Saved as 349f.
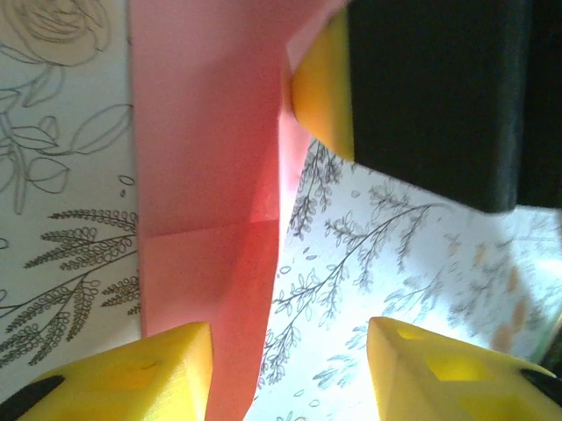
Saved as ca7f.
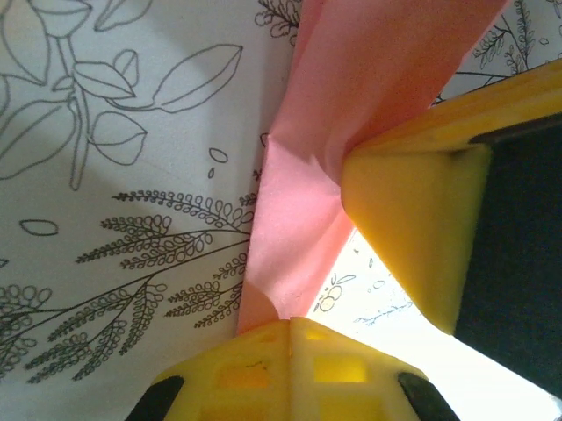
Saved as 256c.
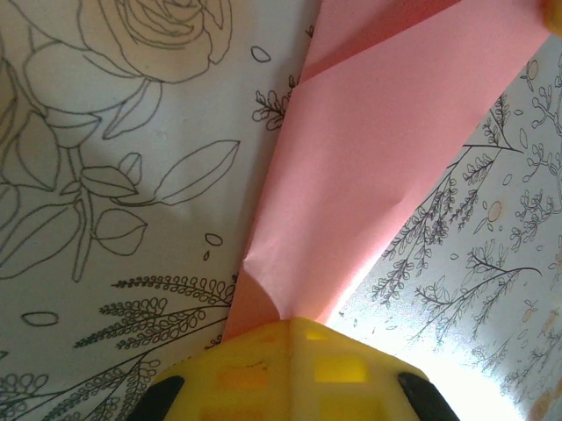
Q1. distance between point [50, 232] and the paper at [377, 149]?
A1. 7.3 cm.

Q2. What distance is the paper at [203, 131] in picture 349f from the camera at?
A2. 11.3 cm.

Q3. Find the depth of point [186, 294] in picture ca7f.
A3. 7.7 cm.

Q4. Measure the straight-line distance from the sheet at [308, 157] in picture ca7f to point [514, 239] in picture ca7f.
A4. 4.6 cm.

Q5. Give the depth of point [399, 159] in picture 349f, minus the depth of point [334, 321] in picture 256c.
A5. -2.6 cm.

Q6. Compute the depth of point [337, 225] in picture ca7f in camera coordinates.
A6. 9.3 cm.

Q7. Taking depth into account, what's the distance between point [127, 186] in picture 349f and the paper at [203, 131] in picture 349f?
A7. 3.0 cm.

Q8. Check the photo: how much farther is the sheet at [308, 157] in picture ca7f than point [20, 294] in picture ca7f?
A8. 2.1 cm.

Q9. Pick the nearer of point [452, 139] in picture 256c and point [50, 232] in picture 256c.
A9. Point [50, 232] in picture 256c.

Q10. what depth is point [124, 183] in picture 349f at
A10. 10.0 cm.

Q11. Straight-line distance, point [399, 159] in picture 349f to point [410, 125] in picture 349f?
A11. 0.8 cm.

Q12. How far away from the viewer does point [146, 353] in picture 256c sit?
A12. 7.5 cm.

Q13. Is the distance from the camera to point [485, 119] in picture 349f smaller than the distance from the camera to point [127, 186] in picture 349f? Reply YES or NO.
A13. YES.

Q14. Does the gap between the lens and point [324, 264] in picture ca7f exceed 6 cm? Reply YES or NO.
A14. YES.

